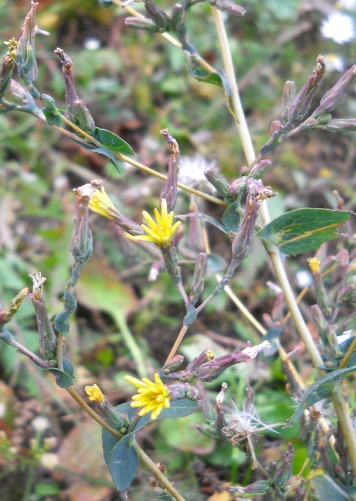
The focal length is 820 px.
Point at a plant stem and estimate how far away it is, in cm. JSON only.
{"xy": [131, 160], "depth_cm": 16.0}
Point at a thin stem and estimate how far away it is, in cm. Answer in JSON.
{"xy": [275, 251], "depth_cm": 16.2}
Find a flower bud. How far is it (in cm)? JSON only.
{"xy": [171, 172], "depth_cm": 15.4}
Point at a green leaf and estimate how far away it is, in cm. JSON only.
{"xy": [302, 229], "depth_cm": 15.8}
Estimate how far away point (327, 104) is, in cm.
15.8
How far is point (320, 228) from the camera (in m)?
0.157
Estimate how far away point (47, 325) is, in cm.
14.4
